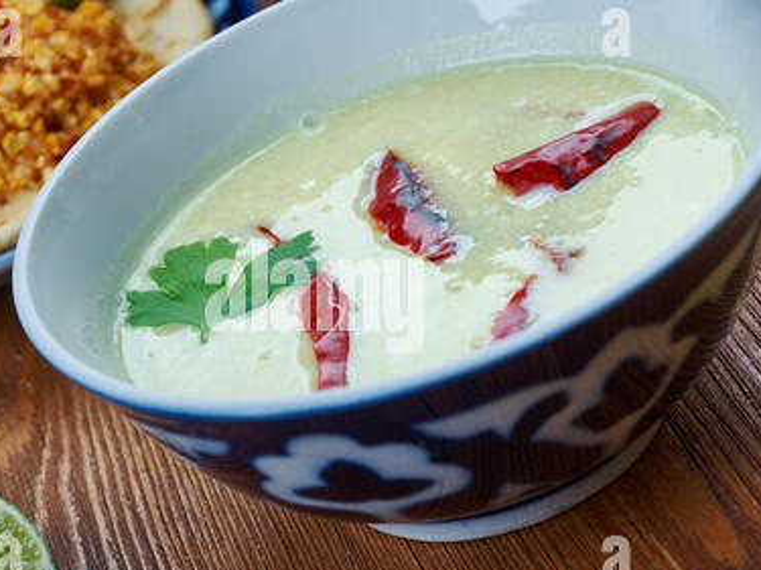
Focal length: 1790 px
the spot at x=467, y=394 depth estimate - 29.5 centimeters
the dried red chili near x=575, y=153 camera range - 36.9 centimeters
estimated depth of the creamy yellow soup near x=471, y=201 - 37.5 centimeters
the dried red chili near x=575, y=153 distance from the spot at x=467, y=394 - 9.2 centimeters
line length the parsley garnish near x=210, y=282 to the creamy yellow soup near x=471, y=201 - 5.7 centimeters
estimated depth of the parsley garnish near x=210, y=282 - 37.4 centimeters
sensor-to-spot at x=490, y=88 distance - 41.6 centimeters
